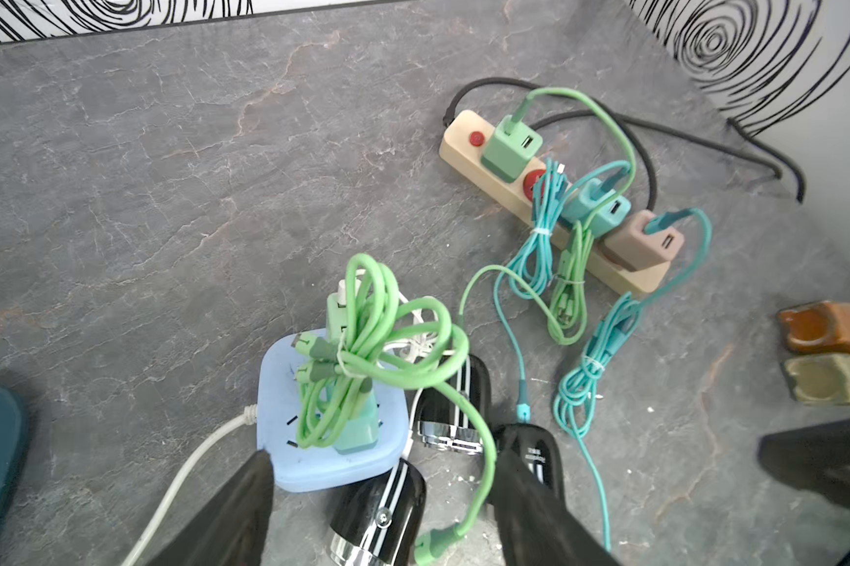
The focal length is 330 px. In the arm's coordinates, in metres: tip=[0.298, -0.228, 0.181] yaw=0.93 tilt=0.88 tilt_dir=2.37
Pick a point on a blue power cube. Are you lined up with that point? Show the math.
Blue power cube: at (330, 467)
Where the gripper would land, going straight down: (357, 444)
Gap right in the picture ≈ -0.015 m
Gap up in the picture ≈ -0.012 m
Picture right, in the arm's axes = (cos(yaw), sin(yaw)) = (cos(0.93), sin(0.93)) = (0.598, 0.802)
Picture up, in the arm's axes = (-sin(yaw), cos(yaw)) = (-0.802, 0.598)
Move = gap right × picture right + gap up × picture up = -0.015 × (0.598, 0.802) + (-0.012) × (-0.802, 0.598) = (0.001, -0.019) m
Target = tip + move = (0.298, -0.228) + (0.001, -0.019) = (0.299, -0.247) m
Length of the move = √(0.001² + (-0.019)²) = 0.019 m
Lined up (within 0.02 m)? 0.019 < 0.02, so yes
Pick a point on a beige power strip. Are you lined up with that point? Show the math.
Beige power strip: at (457, 147)
Where the gripper would land, going straight down: (357, 444)
Gap right in the picture ≈ 0.100 m
Gap up in the picture ≈ 0.258 m
Picture right, in the arm's axes = (cos(yaw), sin(yaw)) = (cos(0.93), sin(0.93)) = (0.598, 0.802)
Picture up, in the arm's axes = (-sin(yaw), cos(yaw)) = (-0.802, 0.598)
Move = gap right × picture right + gap up × picture up = 0.100 × (0.598, 0.802) + 0.258 × (-0.802, 0.598) = (-0.147, 0.234) m
Target = tip + move = (0.298, -0.228) + (-0.147, 0.234) = (0.151, 0.006) m
Length of the move = √((-0.147)² + 0.234²) = 0.276 m
Lined up (within 0.02 m)? 0.276 ≥ 0.02, so no
